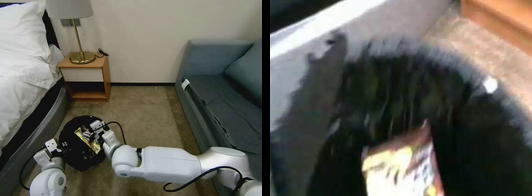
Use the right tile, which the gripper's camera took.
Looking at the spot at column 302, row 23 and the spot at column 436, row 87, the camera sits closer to the spot at column 436, row 87.
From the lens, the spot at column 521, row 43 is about 80.4 centimetres away.
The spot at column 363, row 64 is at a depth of 26.1 centimetres.
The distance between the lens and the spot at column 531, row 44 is 78.2 centimetres.
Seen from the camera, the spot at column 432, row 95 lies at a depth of 27.1 centimetres.
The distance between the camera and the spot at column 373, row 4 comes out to 65.2 centimetres.
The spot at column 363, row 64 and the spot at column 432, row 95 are 6.4 centimetres apart.
